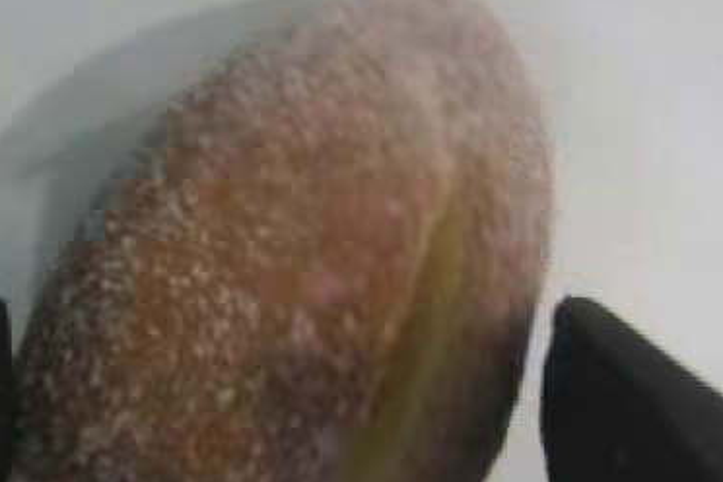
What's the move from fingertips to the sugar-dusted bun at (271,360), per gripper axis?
left 1mm; up 8mm; back 10mm
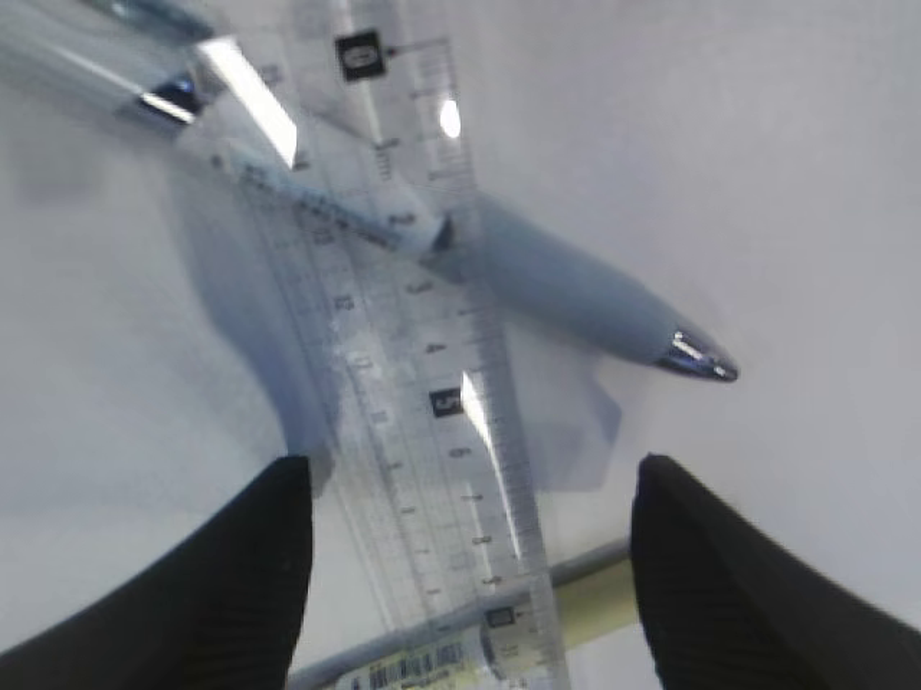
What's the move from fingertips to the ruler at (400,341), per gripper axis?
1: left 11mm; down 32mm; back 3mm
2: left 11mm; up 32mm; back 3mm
2: left 11mm; up 32mm; back 3mm
